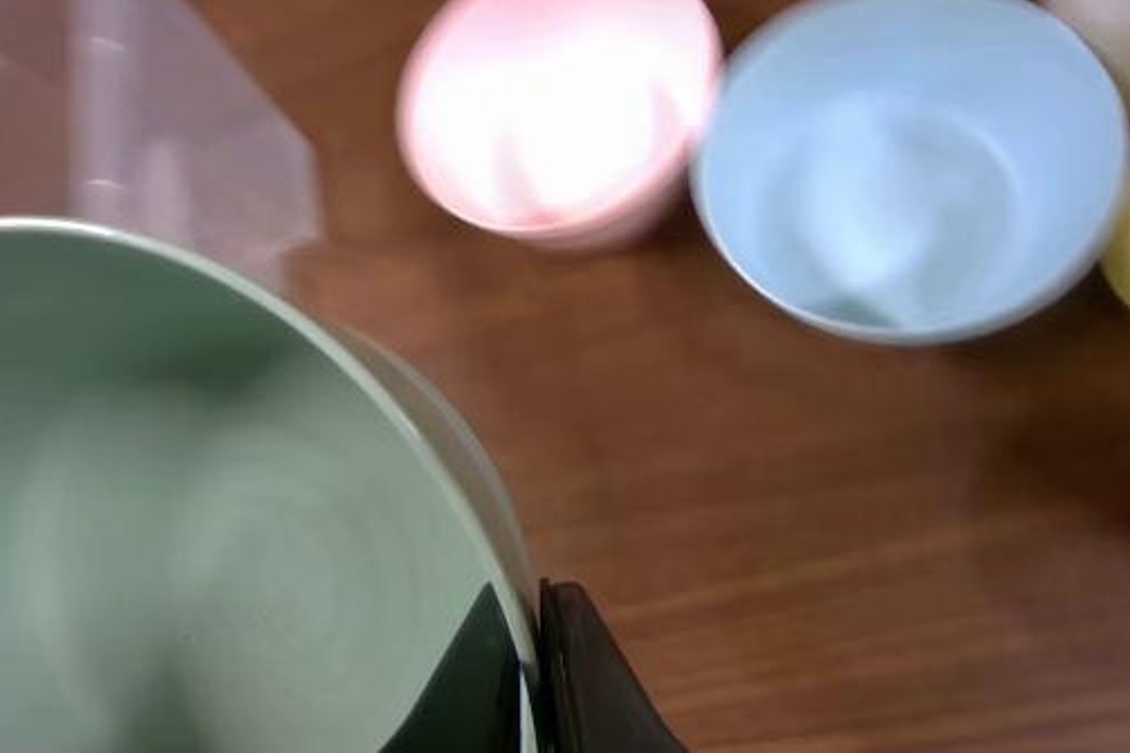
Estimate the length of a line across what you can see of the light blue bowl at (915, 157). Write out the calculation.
Real size ≈ 11.8 cm
Edges: (723, 96), (1110, 225)
Size in pixels = sqrt((1110 - 723)^2 + (225 - 96)^2) = 408 px
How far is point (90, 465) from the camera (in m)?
0.131
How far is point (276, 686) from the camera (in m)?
0.131
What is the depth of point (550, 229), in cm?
24.7
